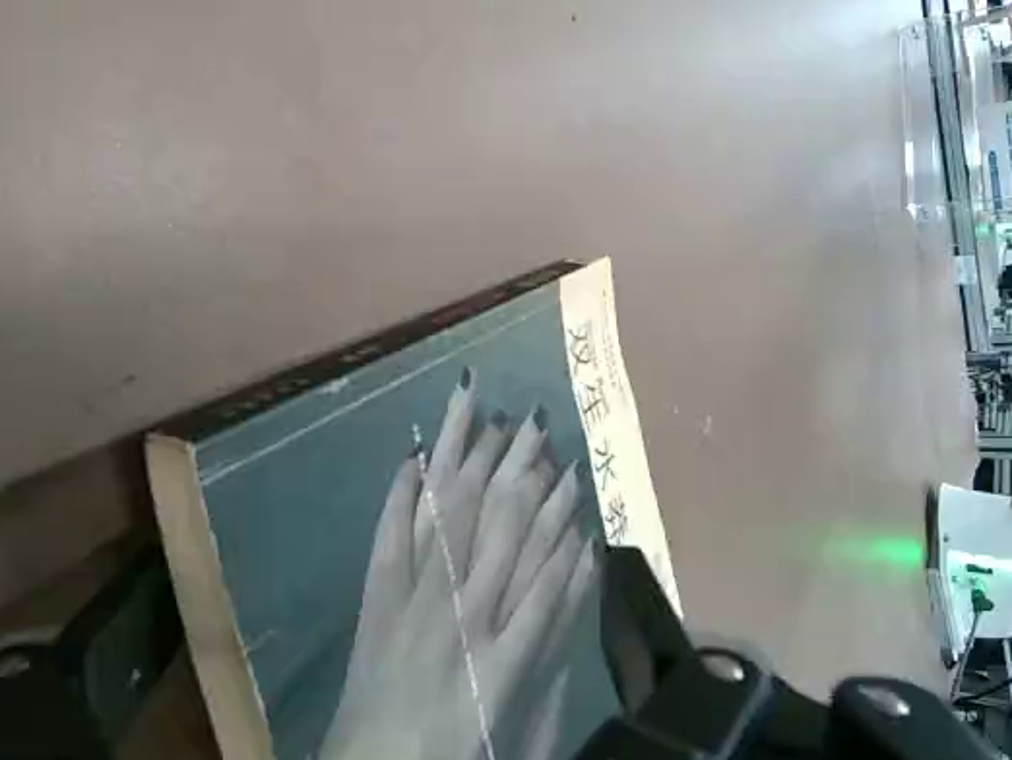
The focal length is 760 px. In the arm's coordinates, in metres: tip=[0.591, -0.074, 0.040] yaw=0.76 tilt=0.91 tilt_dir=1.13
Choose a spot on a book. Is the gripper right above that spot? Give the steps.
Book: pixel (433, 518)
Where the gripper would land: (358, 553)
Gap right in the image ≈ 0.030 m
Gap up in the image ≈ 0.005 m
Image right, in the arm's axes = (cos(yaw), sin(yaw)) = (cos(0.76), sin(0.76)) = (0.725, 0.689)
Image up, in the arm's axes = (-sin(yaw), cos(yaw)) = (-0.689, 0.725)
Move = gap right * image right + gap up * image up = 0.030 * (0.725, 0.689) + 0.005 * (-0.689, 0.725) = (0.018, 0.024) m
New position = tip + move = (0.591, -0.074) + (0.018, 0.024) = (0.609, -0.050) m
Distance to move = sqrt(0.018^2 + 0.024^2) = 0.030 m
Lined up (within 0.02 m)? 0.030 >= 0.02, so no
